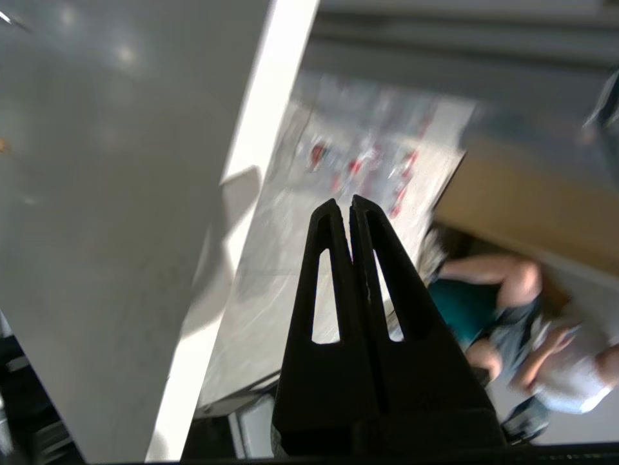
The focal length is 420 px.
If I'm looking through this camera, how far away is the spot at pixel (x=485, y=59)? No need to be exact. 48cm
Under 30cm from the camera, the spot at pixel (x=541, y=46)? no
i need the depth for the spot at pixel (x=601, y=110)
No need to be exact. 43cm
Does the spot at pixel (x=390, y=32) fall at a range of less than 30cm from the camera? no
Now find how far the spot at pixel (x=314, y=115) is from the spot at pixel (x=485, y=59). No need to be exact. 78cm
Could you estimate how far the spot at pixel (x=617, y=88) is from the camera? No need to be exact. 41cm
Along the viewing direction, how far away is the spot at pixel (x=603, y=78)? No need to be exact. 41cm
